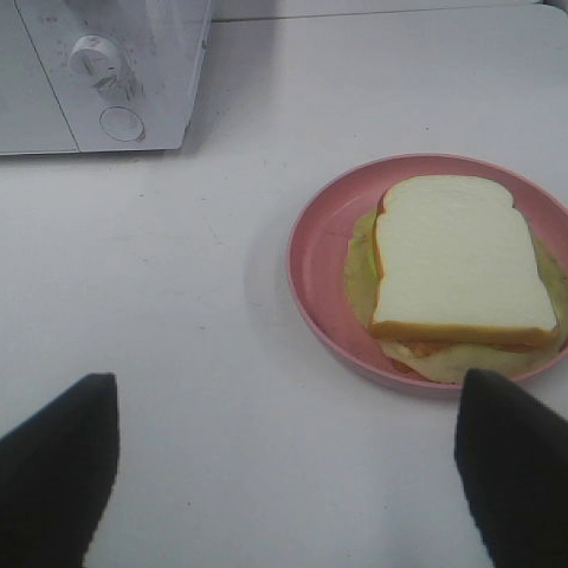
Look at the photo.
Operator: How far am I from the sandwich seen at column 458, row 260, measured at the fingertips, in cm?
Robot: 28.5 centimeters
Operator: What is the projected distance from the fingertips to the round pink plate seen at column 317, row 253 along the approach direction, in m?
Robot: 0.321 meters
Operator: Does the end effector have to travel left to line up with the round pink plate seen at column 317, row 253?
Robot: No
